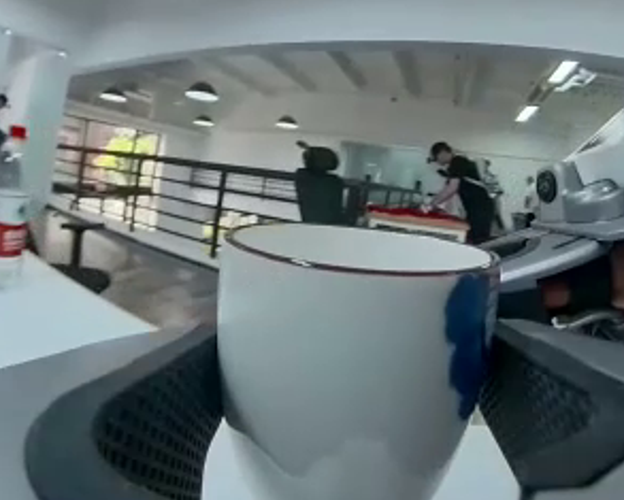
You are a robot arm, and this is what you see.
estimated depth of the point at (565, 118) - 4.0 m
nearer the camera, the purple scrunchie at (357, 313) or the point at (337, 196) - not in this picture
depth reading for the point at (99, 330) - 0.4 m
d(the point at (605, 94), the cup at (354, 371)) - 6.1 m
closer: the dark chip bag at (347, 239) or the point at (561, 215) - not in view
